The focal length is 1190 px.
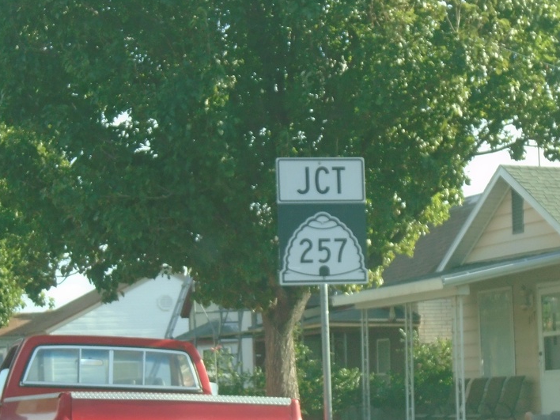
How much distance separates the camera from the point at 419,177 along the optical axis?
11.3 meters

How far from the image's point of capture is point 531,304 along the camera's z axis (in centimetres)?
1872

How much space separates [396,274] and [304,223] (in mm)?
16254

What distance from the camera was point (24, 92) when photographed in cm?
1160

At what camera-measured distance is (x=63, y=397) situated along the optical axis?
344 inches

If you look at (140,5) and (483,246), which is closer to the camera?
(140,5)

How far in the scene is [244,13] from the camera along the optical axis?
438 inches

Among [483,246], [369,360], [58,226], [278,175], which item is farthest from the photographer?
[369,360]

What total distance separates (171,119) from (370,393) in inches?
460

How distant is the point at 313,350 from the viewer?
29.0 m

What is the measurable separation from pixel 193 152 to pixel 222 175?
33 cm

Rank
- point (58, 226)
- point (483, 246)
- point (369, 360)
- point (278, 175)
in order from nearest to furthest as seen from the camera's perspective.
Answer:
point (278, 175) → point (58, 226) → point (483, 246) → point (369, 360)

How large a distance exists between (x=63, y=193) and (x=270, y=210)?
196cm

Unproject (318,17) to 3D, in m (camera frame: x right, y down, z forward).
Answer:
(0.35, -1.74, 10.81)

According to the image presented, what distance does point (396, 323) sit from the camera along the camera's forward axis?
26.5 meters

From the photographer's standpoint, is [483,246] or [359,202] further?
[483,246]

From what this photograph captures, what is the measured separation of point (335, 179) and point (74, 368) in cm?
307

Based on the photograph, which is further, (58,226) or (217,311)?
(217,311)

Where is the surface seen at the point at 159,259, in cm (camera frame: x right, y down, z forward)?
(-116, 47, 1143)

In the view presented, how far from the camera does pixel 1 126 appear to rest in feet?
61.6

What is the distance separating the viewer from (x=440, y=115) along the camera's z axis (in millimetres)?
11197

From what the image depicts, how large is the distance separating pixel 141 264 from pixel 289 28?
263cm

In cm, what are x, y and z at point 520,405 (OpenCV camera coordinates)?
(382, 310, 1872)
